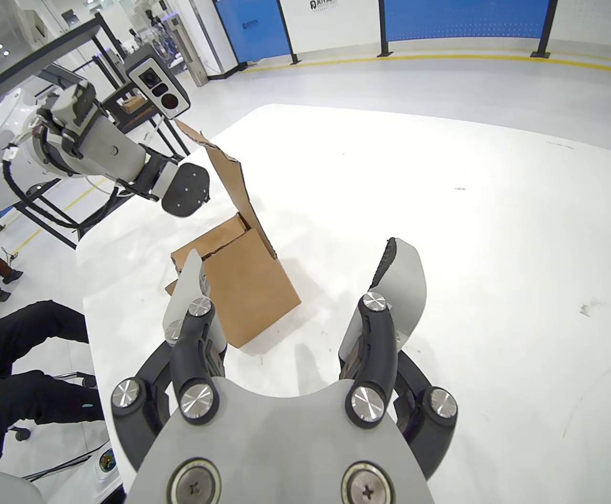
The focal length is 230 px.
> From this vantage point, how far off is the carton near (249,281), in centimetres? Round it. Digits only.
20
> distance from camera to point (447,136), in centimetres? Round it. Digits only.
32
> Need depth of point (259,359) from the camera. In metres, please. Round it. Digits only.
0.21
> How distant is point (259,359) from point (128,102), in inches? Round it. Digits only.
55
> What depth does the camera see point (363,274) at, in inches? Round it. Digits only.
9
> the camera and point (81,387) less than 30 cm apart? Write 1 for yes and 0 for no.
0
